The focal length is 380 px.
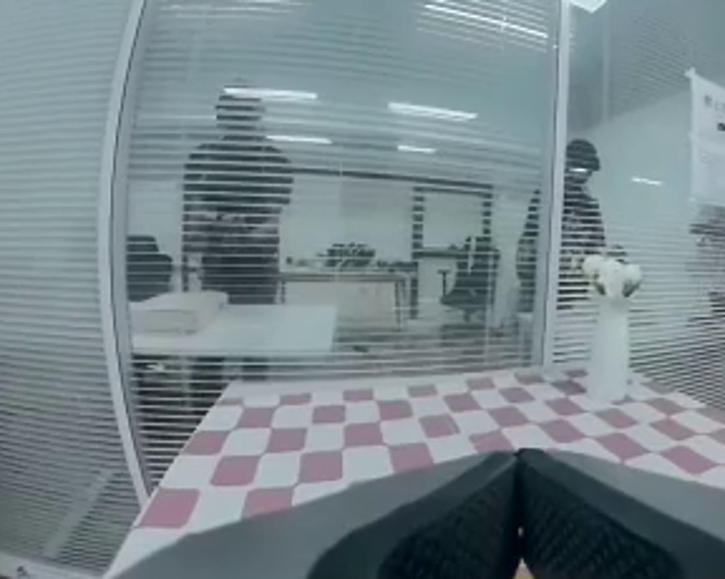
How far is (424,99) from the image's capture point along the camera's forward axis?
2.756ft

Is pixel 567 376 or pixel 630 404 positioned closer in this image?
pixel 630 404

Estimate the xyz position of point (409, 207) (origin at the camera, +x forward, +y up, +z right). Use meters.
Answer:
(0.886, 0.192, 0.103)

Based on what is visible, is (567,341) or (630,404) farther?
(567,341)

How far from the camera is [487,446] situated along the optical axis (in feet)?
1.923

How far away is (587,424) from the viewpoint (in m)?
0.606

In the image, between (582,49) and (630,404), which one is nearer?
(630,404)

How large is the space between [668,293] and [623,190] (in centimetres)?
38.4

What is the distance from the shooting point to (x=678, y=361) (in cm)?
96.1

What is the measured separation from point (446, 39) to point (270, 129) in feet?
1.548

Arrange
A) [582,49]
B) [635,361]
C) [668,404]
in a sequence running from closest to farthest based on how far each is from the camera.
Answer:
1. [668,404]
2. [582,49]
3. [635,361]

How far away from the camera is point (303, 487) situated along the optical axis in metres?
0.532

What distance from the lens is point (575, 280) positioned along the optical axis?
0.906m

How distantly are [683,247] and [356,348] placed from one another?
1042mm

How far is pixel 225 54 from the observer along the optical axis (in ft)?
2.698

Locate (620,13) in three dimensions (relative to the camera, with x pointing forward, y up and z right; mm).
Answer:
(777, 842, 699)

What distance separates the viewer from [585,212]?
87.8cm

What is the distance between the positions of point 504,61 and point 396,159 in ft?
1.266

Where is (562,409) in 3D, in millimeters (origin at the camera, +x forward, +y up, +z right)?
(680, -254, 386)

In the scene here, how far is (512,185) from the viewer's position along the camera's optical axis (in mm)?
875

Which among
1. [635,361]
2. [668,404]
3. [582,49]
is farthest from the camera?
[635,361]

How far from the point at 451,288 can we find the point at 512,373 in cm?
26.7

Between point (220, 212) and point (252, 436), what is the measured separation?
0.482m
